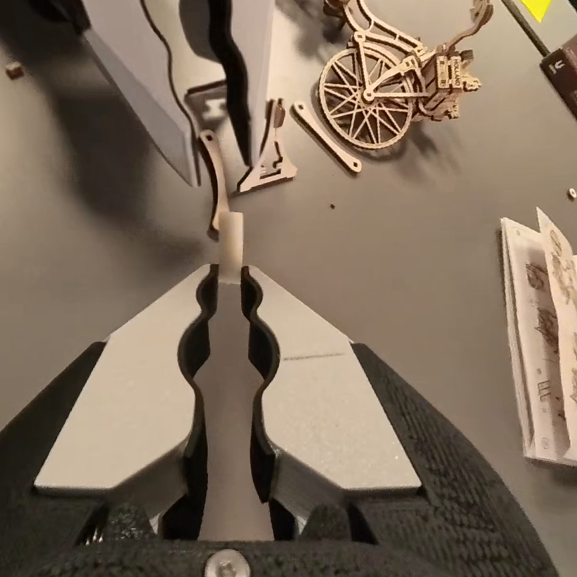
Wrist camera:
Q1. camera to the pale peg at [229, 241] distance pls
I need it in m. Answer in JSON.
A1. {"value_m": 0.146}

Q2. Compare the depth of the strip at [220, 178] and the spot at [49, 193]; which is closer to the camera? Answer in JSON.
A2. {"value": "spot at [49, 193]"}

Q3. What distance separates the spot at [201, 514] from the camera? I need it in m. Answer in JSON.
A3. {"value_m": 0.144}

Q4. Compare the depth of the spot at [143, 32] and the spot at [13, 16]. Which is farther? Answer in JSON.
A4. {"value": "spot at [13, 16]"}

Q5. Does the spot at [434, 102] sit beyond the 0.2m mark from the camera? Answer in JSON.
A5. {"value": true}

Q6. Estimate depth: the spot at [221, 500]. I need it in m. Answer in JSON.
A6. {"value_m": 0.150}

Q7. Tell me how far into the scene the spot at [464, 184] sits, measured from the camera. I need it in m. Answer in JSON.
A7. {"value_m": 0.314}

